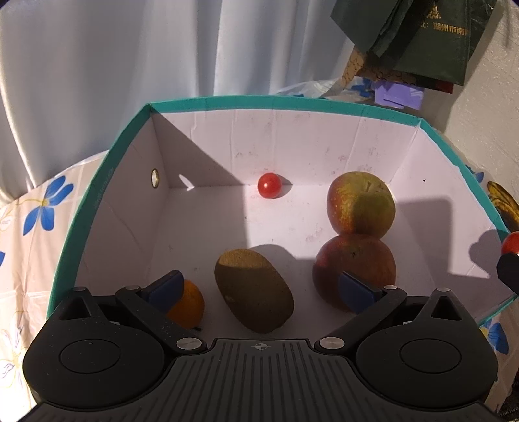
1. Someone ordered these by distance from the lens, farthest first: the kiwi, then the cherry tomato seen at column 269, row 185. Is that correct or wrong?
Wrong
2. If the cherry tomato seen at column 269, row 185 is ranked as more distant from the camera than the kiwi, is that ranking correct or wrong?
Correct
